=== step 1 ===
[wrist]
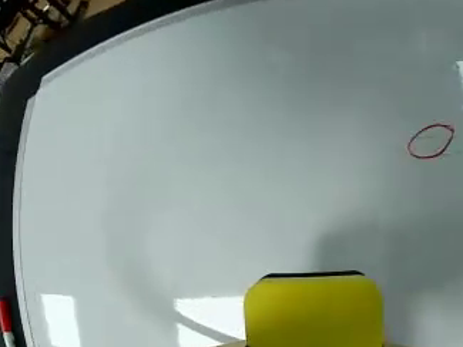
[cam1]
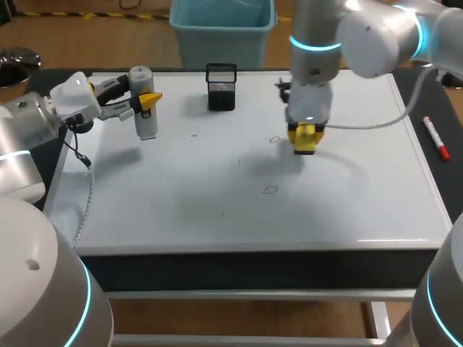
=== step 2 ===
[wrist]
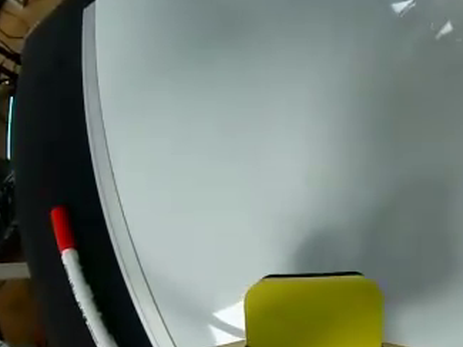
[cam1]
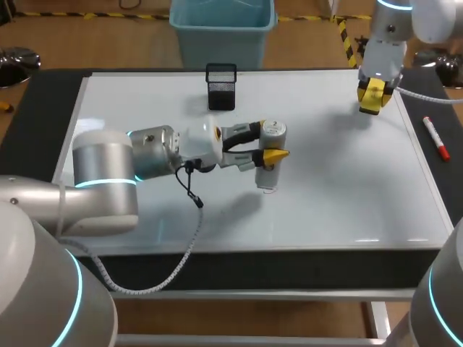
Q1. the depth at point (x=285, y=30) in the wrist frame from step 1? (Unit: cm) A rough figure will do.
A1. 20 centimetres

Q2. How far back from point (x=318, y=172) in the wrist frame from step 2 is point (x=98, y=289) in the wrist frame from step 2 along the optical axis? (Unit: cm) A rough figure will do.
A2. 4 centimetres

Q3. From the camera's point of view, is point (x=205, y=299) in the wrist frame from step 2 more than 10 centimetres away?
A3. Yep

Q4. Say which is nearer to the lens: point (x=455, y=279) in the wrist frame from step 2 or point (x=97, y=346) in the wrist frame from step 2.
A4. Point (x=455, y=279) in the wrist frame from step 2

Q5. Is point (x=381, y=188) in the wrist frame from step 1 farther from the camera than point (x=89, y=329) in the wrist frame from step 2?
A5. Nope

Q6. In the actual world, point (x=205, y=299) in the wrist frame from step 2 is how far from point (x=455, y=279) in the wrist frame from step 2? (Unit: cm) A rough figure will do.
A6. 15 centimetres

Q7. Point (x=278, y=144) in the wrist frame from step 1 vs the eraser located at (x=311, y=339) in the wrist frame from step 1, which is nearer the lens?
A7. The eraser located at (x=311, y=339) in the wrist frame from step 1

